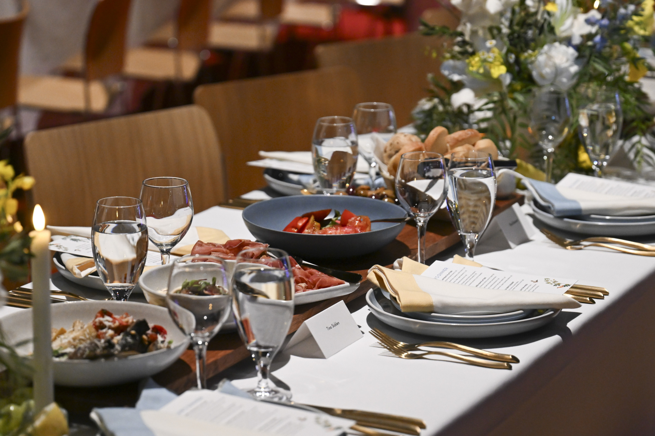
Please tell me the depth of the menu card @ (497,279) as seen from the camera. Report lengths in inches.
Roughly 66.9 in

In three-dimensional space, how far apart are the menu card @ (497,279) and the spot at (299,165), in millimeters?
Roughly 734 mm

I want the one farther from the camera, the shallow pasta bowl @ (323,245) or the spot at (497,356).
The shallow pasta bowl @ (323,245)

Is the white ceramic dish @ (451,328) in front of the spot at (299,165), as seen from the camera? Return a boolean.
True

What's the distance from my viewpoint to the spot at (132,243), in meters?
Roughly 1.528 m

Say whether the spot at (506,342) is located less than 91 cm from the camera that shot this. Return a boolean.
False

